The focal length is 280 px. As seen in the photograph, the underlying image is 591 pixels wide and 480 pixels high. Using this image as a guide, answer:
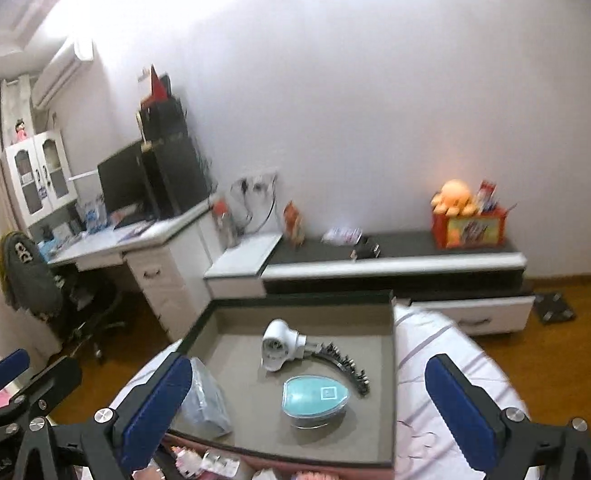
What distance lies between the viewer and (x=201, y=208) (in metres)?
1.344

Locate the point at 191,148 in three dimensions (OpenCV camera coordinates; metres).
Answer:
(-0.537, -0.488, 1.340)

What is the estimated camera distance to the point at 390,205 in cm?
131.6

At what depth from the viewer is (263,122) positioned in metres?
1.302

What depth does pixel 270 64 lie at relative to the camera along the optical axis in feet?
3.811

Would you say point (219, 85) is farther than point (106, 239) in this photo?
No

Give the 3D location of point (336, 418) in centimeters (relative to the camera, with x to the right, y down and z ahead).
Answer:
(4.3, 18.9, 25.2)

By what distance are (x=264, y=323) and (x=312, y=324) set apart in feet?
0.253

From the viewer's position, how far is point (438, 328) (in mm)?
338

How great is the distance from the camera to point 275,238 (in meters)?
1.484

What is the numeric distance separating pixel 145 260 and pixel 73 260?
72.9 cm

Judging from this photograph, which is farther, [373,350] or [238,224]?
[238,224]

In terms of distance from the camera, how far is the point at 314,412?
23.5 centimetres

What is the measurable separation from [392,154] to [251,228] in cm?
84.7

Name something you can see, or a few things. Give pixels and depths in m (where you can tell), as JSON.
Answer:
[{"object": "black hair clip", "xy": [346, 366], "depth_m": 0.305}, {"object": "teal oval case", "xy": [314, 395], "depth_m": 0.253}, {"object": "clear packet", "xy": [203, 402]}, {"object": "white plug adapter", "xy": [279, 345], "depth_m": 0.335}, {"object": "dark-rimmed tray", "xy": [391, 357]}]

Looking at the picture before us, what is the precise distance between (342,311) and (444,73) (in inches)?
48.31

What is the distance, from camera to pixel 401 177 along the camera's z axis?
1.249 meters
